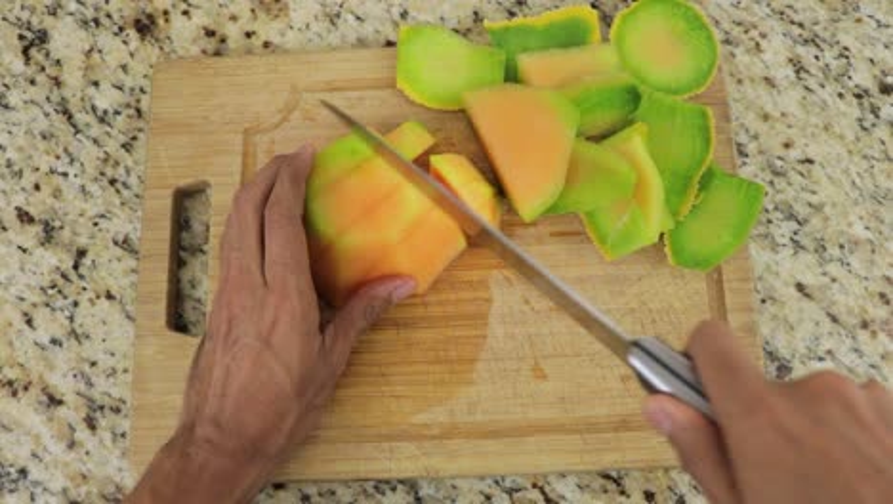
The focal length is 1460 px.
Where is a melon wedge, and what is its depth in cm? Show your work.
Location: (374, 218)
Edges: (355, 138), (384, 273)
Apparent size = sqrt((384 - 355)^2 + (273 - 138)^2) = 138 px
Real size: about 9.6 cm
Depth = focal length * real size / apparent size = 1460 * 9.6 / 138 = 101.6 cm
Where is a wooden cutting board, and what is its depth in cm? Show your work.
Location: (445, 336)
Edges: (147, 165), (668, 451)
Apparent size = sqrt((668 - 147)^2 + (451 - 165)^2) = 594 px
Real size: about 41.6 cm
Depth = focal length * real size / apparent size = 1460 * 41.6 / 594 = 102.2 cm
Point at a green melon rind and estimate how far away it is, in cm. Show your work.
Location: (630, 214)
Edges: (617, 258), (642, 123)
Apparent size = sqrt((642 - 617)^2 + (258 - 123)^2) = 137 px
Real size: about 9.5 cm
Depth = focal length * real size / apparent size = 1460 * 9.5 / 137 = 101.2 cm
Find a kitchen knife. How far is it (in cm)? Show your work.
Location: (590, 317)
Edges: (323, 104), (712, 413)
Apparent size = sqrt((712 - 323)^2 + (413 - 104)^2) = 497 px
Real size: about 27.8 cm
Depth = focal length * real size / apparent size = 1460 * 27.8 / 497 = 81.7 cm
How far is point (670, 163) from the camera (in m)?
1.019
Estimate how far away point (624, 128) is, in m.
1.032
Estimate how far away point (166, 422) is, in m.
1.019
